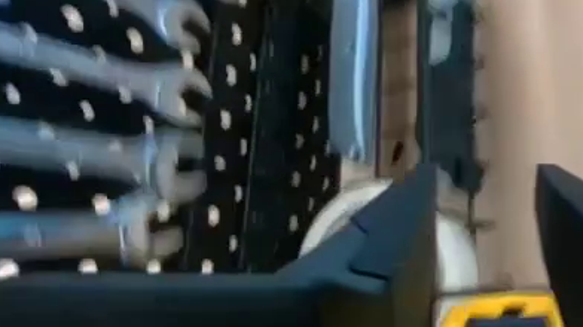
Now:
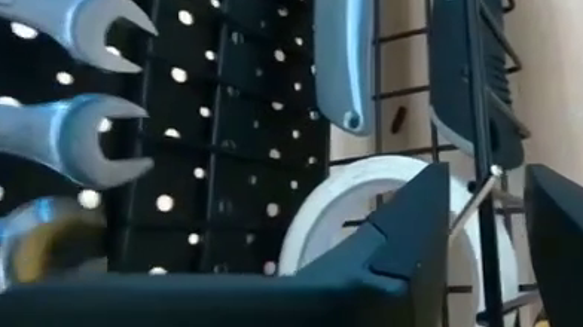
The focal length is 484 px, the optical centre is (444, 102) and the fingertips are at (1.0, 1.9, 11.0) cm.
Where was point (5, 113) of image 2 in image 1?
[110, 151]
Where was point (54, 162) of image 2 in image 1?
[140, 184]
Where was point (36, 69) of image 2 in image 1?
[130, 121]
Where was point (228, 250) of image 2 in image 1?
[258, 254]
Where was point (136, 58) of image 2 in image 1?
[197, 108]
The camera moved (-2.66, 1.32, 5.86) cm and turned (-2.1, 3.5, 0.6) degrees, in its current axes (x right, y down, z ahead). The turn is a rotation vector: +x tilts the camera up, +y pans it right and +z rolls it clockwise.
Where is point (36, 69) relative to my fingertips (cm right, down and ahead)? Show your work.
In image 1: (130, 121)
Lens distortion: small
Without the rotation = (130, 121) rotated by (2.1, -3.5, -0.6) degrees = (87, 107)
Parallax in x = 87 − 36 = 51 px
Pixels from centre = 87 − 444 = -357 px
Depth = (focal length × move right − pixels from centre × move ahead) ÷ parallax = (484 × (-2.66) − (-357) × 5.86) ÷ 51 = (-1287.44 − (-2092.02)) ÷ 51 = 804.58 ÷ 51 = 15.8 cm
Right of the camera ≈ -13.6 cm
Down from the camera ≈ -1.1 cm
From the fingertips = (right, down, depth) − fingertips = (-13.6, -1.1, 15.8) − (1.0, 1.9, 11.0) = (-14.6, -3.0, 4.8) cm
Would the fingertips close on that exact spot? no
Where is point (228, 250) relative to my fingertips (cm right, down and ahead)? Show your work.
In image 1: (258, 254)
Lens distortion: small, but the parallax is too slight for a reliable depth
Depth by eye ≈ 19.9 cm
Right of the camera = (x − centre x) × depth ÷ focal length = (228 − 444) × 19.9 ÷ 484 = -8.9 cm
Down from the camera = (y − centre y) × depth ÷ focal length = (250 − 102) × 19.9 ÷ 484 = 6.1 cm
From the fingertips = (right, down, depth) − fingertips = (-8.9, 6.1, 19.9) − (1.0, 1.9, 11.0) = (-9.9, 4.2, 8.9) cm
Would the fingertips close on that exact spot? no
